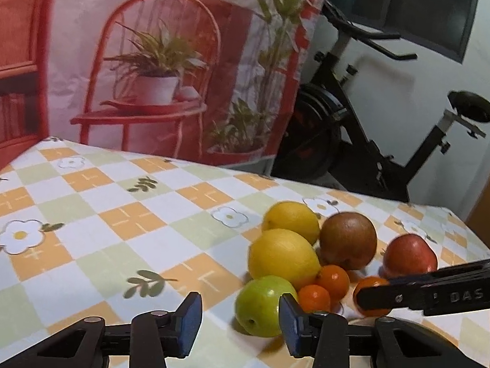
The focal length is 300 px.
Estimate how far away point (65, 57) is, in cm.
52.0
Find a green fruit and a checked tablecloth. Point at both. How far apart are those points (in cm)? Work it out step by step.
Green fruit: at (260, 305), depth ≈ 20.9 cm
Checked tablecloth: at (91, 213), depth ≈ 30.5 cm
Offset in the image plane ≈ 19.1 cm
Depth offset = 30.5 - 20.9 = 9.6 cm
Straight-line distance = √(offset in the image plane² + depth offset²) = √(19.1² + 9.6²) = 21.4 cm
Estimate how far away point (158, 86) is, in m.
0.763
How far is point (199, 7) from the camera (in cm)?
68.6
